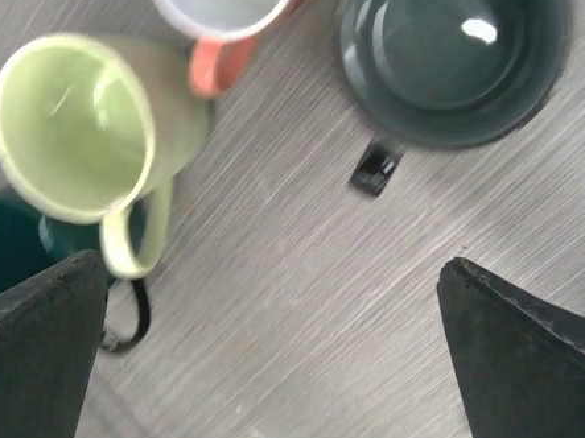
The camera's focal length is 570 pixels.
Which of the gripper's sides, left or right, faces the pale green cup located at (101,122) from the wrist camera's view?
left
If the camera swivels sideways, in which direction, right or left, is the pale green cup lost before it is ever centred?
right
